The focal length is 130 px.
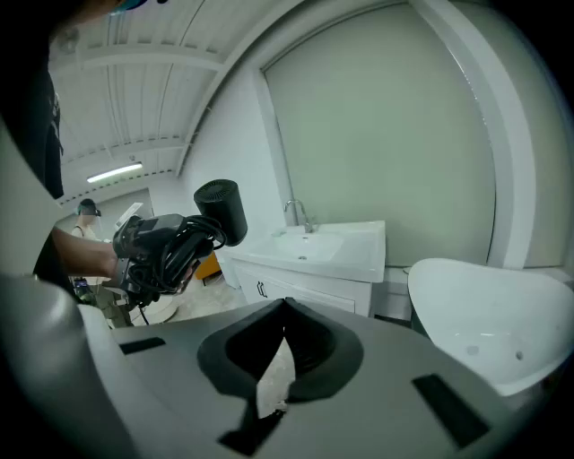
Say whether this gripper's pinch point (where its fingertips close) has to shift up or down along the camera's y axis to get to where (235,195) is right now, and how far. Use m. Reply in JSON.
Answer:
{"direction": "up", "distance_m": 0.105}

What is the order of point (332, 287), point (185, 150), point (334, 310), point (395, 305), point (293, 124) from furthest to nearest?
point (185, 150) > point (293, 124) > point (395, 305) > point (332, 287) > point (334, 310)

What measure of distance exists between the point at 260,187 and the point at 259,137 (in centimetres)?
44.2

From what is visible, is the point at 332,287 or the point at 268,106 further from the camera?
the point at 268,106

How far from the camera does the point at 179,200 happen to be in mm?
3329

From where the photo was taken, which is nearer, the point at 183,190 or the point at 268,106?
the point at 268,106

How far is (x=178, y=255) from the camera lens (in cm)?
14.4

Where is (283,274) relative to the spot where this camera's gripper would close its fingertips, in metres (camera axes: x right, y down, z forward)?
(-0.011, 0.162, 0.527)

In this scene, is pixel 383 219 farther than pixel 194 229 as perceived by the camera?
Yes

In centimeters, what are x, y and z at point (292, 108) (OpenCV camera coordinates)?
(4.3, -99.9, 89.6)

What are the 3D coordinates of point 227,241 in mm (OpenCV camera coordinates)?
(-103, 20, 219)

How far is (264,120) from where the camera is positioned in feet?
3.090

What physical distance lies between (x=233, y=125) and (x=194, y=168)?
1646 mm

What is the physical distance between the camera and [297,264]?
533mm

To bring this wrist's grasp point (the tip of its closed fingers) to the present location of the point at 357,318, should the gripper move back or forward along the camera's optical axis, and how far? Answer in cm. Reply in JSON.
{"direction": "back", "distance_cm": 3.6}

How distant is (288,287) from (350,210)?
67.1 centimetres

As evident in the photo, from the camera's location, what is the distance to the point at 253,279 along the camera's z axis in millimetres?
854

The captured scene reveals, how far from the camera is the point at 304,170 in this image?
1.036 m

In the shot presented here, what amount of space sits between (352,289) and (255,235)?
1.214m

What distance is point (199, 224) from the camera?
16.7 cm

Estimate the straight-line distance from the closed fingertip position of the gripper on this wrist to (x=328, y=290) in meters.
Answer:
0.465

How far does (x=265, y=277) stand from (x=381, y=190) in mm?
895

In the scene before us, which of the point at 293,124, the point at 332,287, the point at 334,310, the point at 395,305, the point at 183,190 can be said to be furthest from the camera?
the point at 183,190

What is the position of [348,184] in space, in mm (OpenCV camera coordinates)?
(418, -316, 861)

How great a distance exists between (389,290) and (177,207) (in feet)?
15.682

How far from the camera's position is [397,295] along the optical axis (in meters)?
0.691

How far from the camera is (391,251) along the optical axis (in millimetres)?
801
